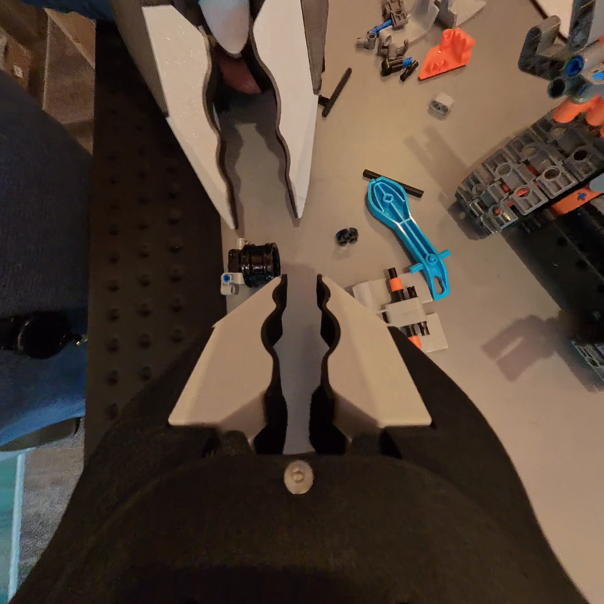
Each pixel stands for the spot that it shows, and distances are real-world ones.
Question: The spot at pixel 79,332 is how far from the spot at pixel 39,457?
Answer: 180.7 cm

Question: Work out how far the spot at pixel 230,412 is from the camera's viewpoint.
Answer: 6.5 cm

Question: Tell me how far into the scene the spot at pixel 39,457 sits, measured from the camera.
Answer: 130.9 cm

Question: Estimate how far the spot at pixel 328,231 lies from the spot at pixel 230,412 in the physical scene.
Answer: 15.7 cm

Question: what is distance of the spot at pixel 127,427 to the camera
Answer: 6.2 cm

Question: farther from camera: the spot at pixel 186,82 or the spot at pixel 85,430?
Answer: the spot at pixel 85,430

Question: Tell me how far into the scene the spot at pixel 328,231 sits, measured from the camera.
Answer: 19.3 cm

